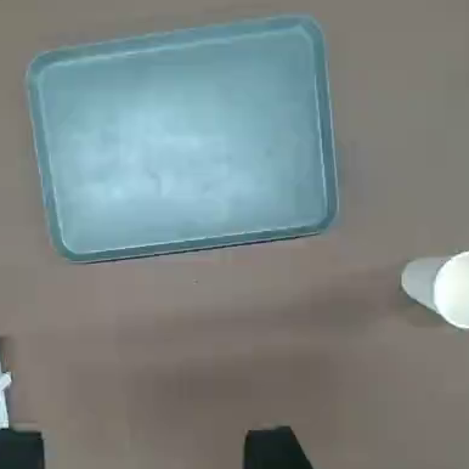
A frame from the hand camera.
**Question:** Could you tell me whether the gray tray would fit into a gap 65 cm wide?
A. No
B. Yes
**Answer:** B. Yes

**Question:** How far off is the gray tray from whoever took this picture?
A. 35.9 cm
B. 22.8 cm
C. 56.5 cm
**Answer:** C. 56.5 cm

